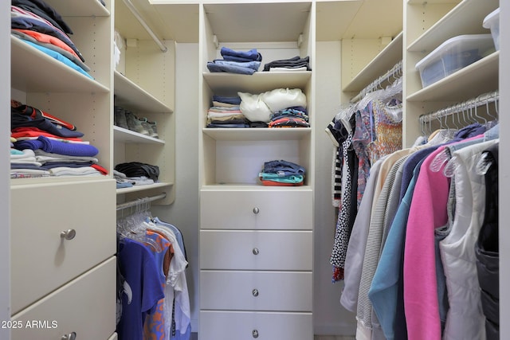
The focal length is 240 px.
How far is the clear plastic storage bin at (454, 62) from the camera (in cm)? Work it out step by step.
Edge pixels: (418, 73), (491, 35)
Real size ≈ 29.4 cm
Size in pixels = √((491 - 418)² + (73 - 35)²) = 82 px
Depth = focal length × real size / size in pixels = 240 × 29.4 / 82 = 86.0 cm
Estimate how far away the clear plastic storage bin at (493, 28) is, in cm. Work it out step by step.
Edge pixels: (497, 8), (496, 51)
Real size ≈ 12.5 cm
Size in pixels = √((497 - 496)² + (51 - 8)²) = 43 px
Depth = focal length × real size / size in pixels = 240 × 12.5 / 43 = 69.8 cm
